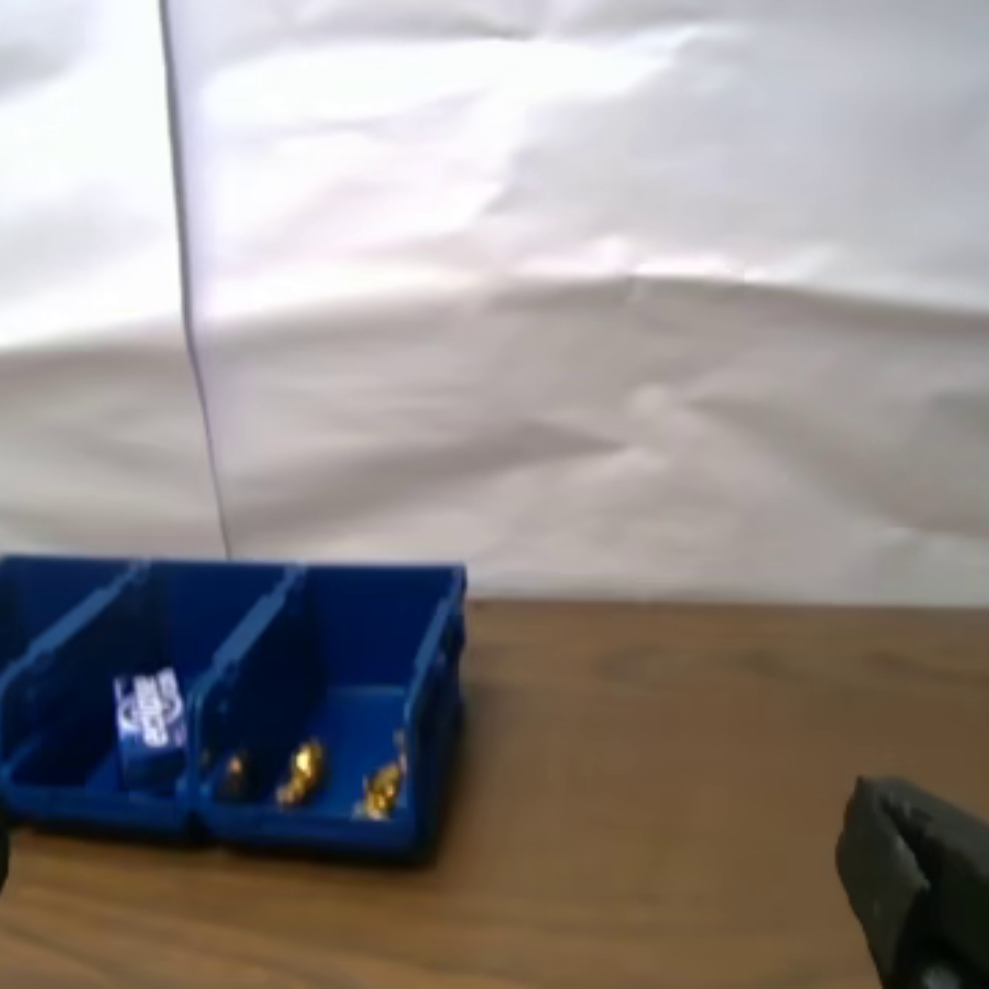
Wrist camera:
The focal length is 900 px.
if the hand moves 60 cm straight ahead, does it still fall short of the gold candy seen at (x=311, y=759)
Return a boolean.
false
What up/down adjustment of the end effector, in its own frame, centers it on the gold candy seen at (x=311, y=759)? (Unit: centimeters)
down 25.7
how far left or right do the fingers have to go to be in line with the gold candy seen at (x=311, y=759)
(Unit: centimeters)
left 6.6
